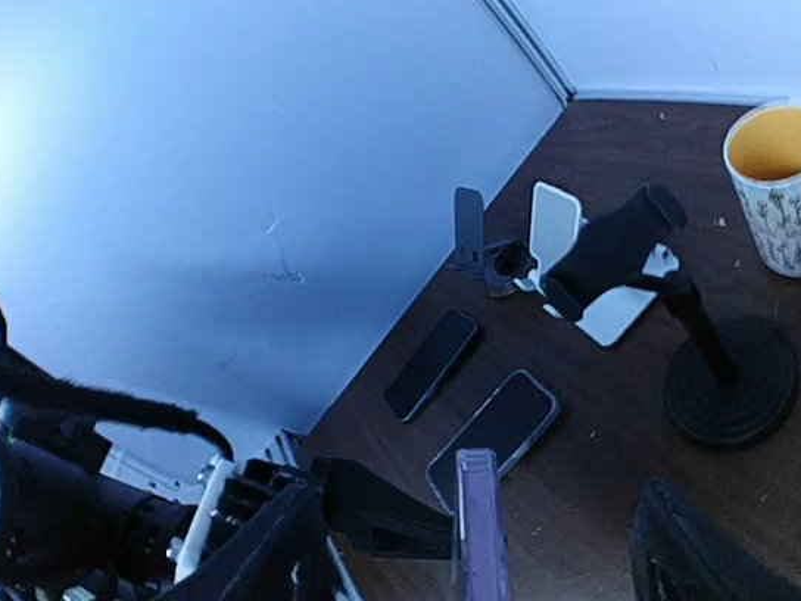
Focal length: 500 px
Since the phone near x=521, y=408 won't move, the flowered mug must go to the left in the image to meet it.
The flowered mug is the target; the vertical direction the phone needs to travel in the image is up.
